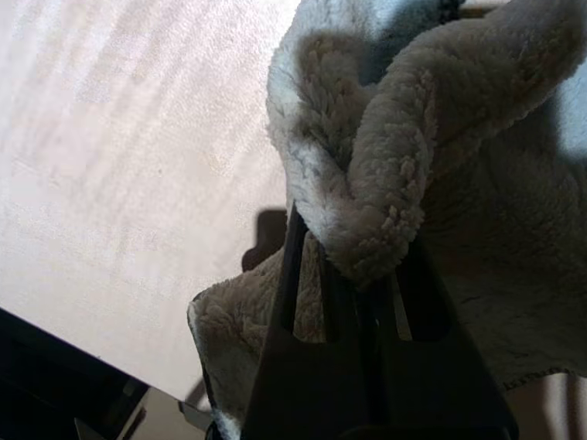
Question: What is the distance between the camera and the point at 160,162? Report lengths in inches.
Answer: Roughly 7.8 inches.

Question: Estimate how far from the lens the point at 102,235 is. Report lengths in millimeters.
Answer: Roughly 211 millimeters.

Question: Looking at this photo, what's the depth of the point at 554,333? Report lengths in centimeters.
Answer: Roughly 17.8 centimeters.

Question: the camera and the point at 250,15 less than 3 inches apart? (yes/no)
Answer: No.

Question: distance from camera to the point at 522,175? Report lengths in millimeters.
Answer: Roughly 165 millimeters.

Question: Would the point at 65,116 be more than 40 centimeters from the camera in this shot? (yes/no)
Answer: No.

